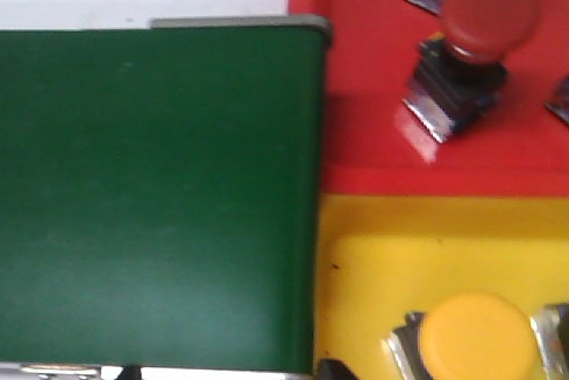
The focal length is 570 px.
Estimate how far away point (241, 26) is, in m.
0.246
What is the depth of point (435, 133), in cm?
28.9
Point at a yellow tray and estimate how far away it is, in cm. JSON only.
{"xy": [396, 253], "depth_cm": 28.2}
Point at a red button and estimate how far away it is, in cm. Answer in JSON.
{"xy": [489, 20], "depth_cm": 22.7}
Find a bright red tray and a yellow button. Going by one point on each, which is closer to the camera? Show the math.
Bright red tray: pixel (523, 153), depth ~ 28.7 cm
Yellow button: pixel (476, 340), depth ~ 19.4 cm
Depths: 19.4 < 28.7
Closer: yellow button
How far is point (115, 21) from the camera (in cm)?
33.7
